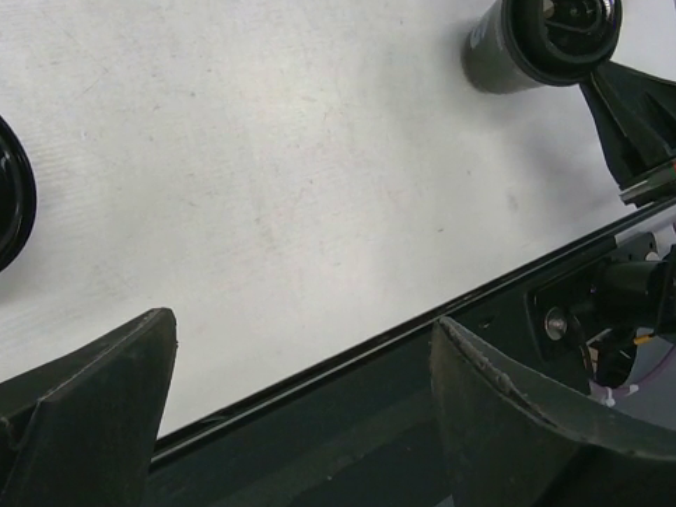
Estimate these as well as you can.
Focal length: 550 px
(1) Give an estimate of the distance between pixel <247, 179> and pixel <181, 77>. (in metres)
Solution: 0.075 m
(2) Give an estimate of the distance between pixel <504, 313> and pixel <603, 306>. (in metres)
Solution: 0.107 m
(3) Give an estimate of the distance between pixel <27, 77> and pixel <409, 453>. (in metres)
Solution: 0.361 m
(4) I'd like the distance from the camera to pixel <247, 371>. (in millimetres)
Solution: 358 mm
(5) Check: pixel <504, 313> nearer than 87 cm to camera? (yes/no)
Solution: yes
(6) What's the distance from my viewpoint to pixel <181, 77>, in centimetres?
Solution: 34.0 cm
